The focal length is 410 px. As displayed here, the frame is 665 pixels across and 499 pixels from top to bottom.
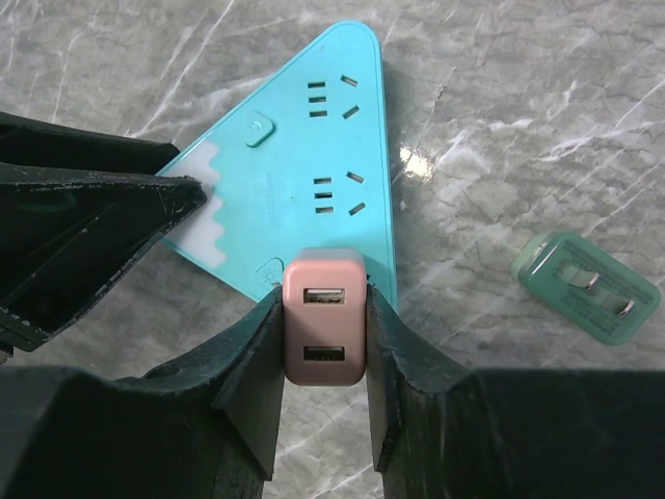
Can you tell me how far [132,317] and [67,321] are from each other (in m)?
0.103

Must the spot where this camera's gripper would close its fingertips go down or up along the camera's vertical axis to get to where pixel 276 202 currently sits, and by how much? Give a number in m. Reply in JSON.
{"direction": "up", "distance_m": 0.038}

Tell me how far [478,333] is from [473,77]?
0.122 metres

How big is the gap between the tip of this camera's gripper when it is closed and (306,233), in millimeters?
39

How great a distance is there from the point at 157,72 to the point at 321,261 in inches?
7.13

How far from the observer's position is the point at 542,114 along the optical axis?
0.609ft

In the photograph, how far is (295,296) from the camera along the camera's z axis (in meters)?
0.132

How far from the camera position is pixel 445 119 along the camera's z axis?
0.197 m

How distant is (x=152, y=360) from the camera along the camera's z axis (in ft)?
0.805

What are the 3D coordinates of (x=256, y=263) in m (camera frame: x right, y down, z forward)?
(-0.037, 0.007, 0.180)

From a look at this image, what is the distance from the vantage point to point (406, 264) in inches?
8.02

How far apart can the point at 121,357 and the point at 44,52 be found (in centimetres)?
20.1

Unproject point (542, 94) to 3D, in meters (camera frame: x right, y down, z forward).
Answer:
(0.093, -0.070, 0.185)

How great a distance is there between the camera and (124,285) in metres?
0.249

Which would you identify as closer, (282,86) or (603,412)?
(603,412)

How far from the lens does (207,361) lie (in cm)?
8.4

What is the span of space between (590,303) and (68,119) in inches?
11.91

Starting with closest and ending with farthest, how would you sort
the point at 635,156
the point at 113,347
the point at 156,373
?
the point at 156,373 < the point at 635,156 < the point at 113,347

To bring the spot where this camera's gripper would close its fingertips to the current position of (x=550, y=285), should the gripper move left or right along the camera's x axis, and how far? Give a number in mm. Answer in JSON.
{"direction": "right", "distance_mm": 81}

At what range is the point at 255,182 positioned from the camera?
0.591ft

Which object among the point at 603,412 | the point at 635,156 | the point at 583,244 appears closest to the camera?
the point at 603,412

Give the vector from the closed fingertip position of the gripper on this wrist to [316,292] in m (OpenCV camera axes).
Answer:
(-0.002, -0.004, -0.016)

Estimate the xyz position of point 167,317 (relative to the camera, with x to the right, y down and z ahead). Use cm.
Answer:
(-10.2, 4.2, 24.2)

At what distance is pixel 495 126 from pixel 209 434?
0.605 ft

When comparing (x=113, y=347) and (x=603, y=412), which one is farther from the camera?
(x=113, y=347)

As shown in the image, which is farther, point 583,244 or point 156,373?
point 583,244

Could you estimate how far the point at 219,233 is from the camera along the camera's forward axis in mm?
181
